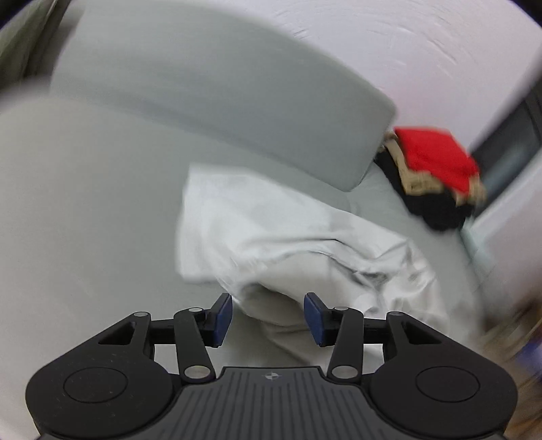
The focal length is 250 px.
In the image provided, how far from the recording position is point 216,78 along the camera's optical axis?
1.262ft

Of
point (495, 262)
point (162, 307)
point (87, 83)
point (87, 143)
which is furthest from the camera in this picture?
point (495, 262)

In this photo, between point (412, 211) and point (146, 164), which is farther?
point (412, 211)

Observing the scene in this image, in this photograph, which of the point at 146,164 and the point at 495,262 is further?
the point at 495,262

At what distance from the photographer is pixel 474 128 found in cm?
53.4

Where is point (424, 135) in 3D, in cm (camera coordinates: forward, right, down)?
(49.3, 34.9, -25.8)

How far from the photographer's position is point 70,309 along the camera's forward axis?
0.146 meters

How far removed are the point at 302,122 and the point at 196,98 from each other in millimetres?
207

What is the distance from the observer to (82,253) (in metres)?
0.181

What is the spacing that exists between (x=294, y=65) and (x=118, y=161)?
353 millimetres

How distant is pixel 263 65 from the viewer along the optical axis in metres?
0.386

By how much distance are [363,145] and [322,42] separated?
26.6 centimetres

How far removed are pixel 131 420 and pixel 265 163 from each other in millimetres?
436

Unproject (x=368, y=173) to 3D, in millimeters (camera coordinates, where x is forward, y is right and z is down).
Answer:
(547, 209, -162)

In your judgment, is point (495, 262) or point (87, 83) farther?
point (495, 262)

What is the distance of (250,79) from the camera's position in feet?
1.298

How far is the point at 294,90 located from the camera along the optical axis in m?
0.417

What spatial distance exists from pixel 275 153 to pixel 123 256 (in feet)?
1.147

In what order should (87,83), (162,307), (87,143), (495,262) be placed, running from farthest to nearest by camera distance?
(495,262), (87,83), (87,143), (162,307)

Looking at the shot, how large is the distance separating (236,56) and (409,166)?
1.325ft

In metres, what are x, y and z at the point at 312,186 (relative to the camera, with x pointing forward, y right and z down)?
(0.466, 0.064, -0.106)

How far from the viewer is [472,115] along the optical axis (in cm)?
50.8

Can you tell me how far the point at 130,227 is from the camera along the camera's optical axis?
22.6cm
